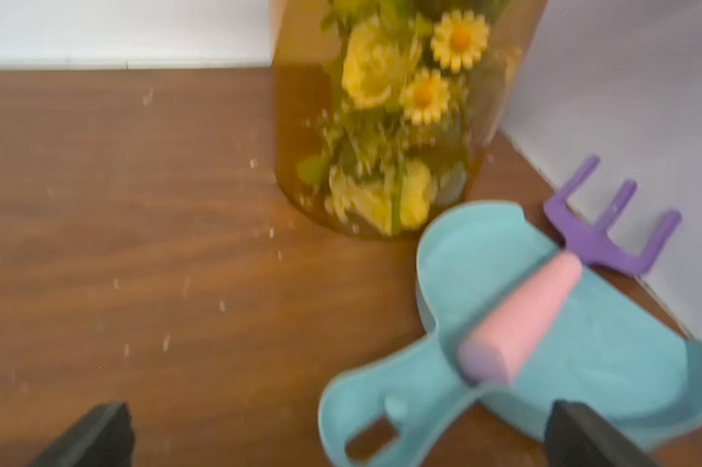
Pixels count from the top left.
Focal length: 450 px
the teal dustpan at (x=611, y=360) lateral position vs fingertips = right: 14.5 cm
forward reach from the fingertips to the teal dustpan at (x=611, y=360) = 10.5 cm
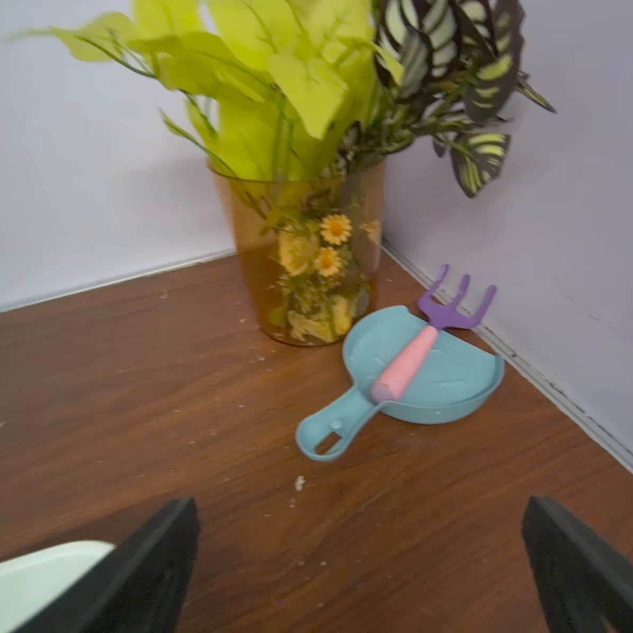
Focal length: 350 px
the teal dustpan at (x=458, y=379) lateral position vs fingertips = right: 10.7 cm
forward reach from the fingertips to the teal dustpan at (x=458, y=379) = 22.6 cm
